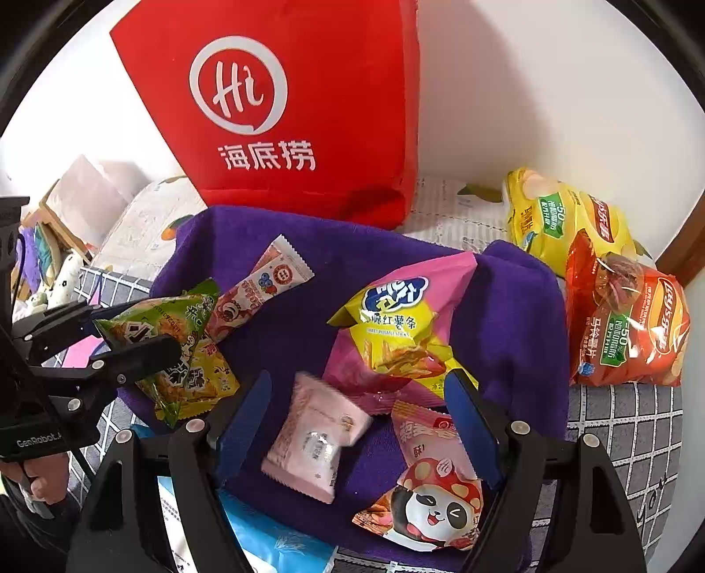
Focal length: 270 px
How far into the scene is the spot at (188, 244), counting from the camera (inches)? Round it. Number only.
9
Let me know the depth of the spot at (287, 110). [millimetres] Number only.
142
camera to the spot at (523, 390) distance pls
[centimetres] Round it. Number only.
15
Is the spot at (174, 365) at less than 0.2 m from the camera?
Yes
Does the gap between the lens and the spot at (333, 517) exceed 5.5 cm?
Yes
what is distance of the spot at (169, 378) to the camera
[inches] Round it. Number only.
5
